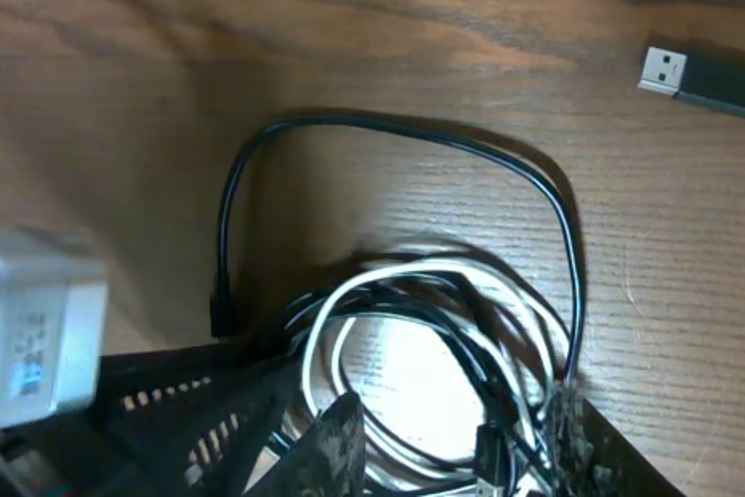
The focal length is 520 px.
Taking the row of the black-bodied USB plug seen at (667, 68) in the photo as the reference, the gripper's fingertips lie below it.
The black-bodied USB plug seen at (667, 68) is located 14.1 centimeters from the end effector's fingertips.
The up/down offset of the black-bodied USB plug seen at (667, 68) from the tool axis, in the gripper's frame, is 5.7 centimeters up.
